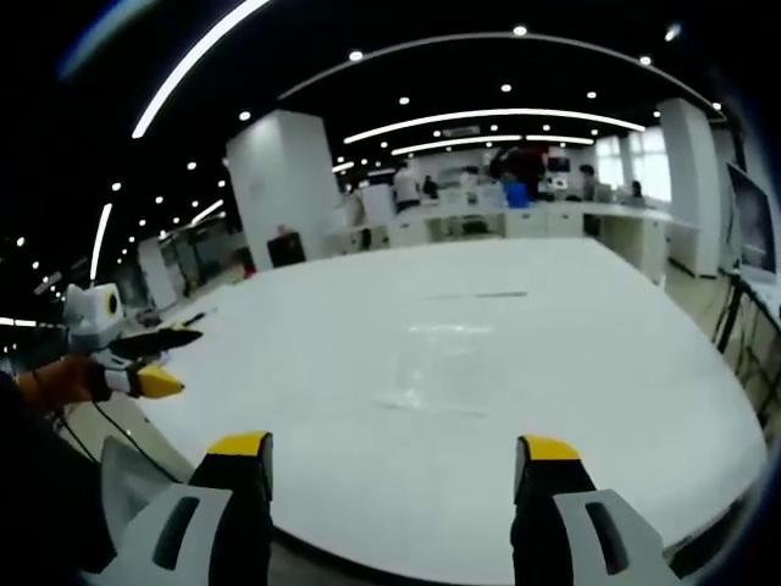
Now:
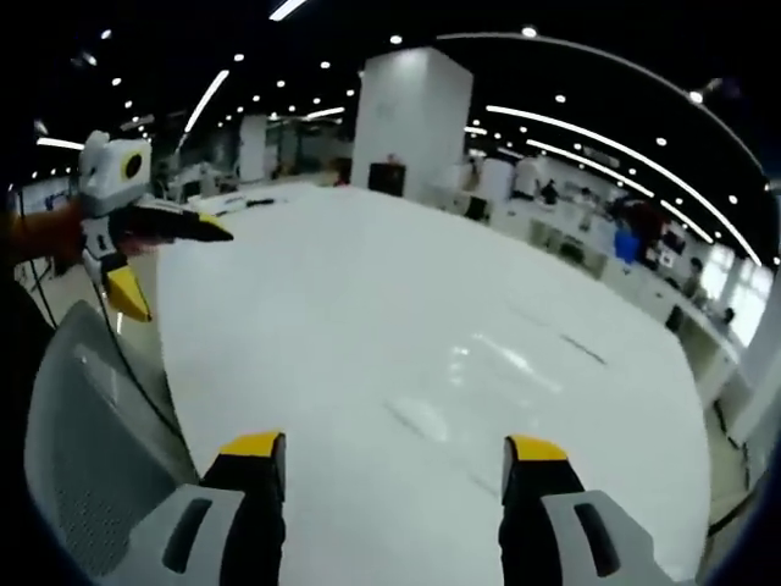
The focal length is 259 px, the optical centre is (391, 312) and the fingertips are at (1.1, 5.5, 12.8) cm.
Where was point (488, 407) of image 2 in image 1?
[449, 367]
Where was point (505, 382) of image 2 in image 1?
[457, 347]
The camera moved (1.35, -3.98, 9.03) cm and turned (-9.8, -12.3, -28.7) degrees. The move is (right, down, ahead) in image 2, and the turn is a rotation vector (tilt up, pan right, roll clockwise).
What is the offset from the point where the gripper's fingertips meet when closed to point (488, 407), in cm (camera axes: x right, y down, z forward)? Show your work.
Match in image 1: (449, 367)
Lens distortion: too large to triangulate
Depth by eye ≈ 28.8 cm
Right of the camera ≈ 12.0 cm
Down from the camera ≈ 11.7 cm
Offset = (right, down, depth) − fingertips = (12.0, 11.7, 28.8) − (1.1, 5.5, 12.8) = (10.9, 6.2, 16.0) cm
Between the fingers? no
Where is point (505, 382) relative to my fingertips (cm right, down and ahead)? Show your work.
Match in image 1: (457, 347)
Lens distortion: too large to triangulate
Depth by eye ≈ 32.5 cm
Right of the camera ≈ 15.8 cm
Down from the camera ≈ 9.8 cm
Offset = (right, down, depth) − fingertips = (15.8, 9.8, 32.5) − (1.1, 5.5, 12.8) = (14.7, 4.3, 19.7) cm
Between the fingers? no
